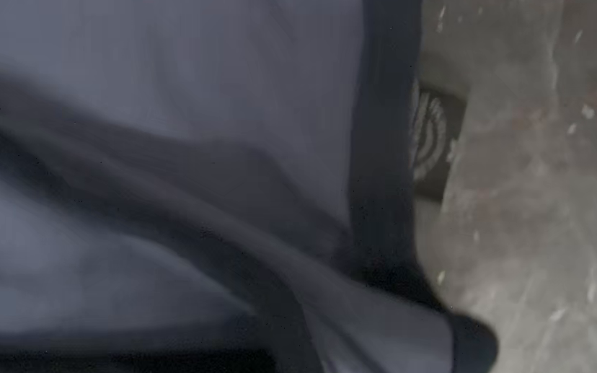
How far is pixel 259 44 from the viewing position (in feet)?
0.43

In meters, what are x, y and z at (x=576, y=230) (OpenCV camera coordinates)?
(0.089, 0.013, 0.158)

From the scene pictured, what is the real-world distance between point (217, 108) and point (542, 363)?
0.13 metres

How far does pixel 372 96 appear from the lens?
0.445 ft

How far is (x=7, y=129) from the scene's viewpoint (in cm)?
12.3

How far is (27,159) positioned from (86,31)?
0.03m

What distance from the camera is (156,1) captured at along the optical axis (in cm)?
12.5

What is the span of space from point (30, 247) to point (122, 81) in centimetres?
4.6

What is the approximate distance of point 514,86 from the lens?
14.8cm

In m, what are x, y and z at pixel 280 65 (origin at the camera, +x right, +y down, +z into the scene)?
(-0.005, -0.032, 0.133)

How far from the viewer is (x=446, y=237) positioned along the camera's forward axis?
15.0 cm

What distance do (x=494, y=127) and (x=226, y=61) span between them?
0.08m

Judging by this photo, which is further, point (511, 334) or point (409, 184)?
point (511, 334)

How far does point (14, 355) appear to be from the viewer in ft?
0.42

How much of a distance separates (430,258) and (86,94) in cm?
10.8

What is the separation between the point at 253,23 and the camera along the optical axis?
0.427 feet

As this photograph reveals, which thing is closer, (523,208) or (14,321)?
(14,321)

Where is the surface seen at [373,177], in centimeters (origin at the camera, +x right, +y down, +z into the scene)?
(2.1, -0.2, 13.7)

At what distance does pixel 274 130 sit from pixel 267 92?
10 millimetres

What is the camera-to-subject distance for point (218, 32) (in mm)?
129
